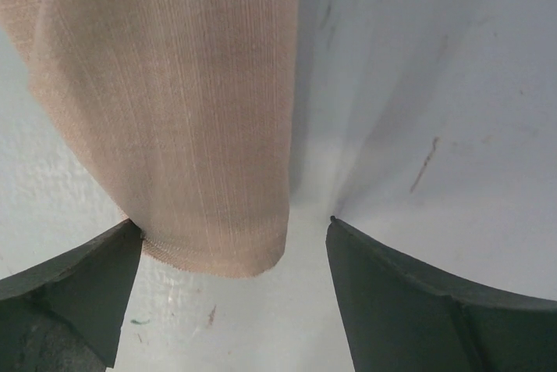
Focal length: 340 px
Q: How far apart are the fingertips and the cloth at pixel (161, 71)? Round it. Use a full sentence.
A: The gap from the gripper tips to the cloth is around 3 in.
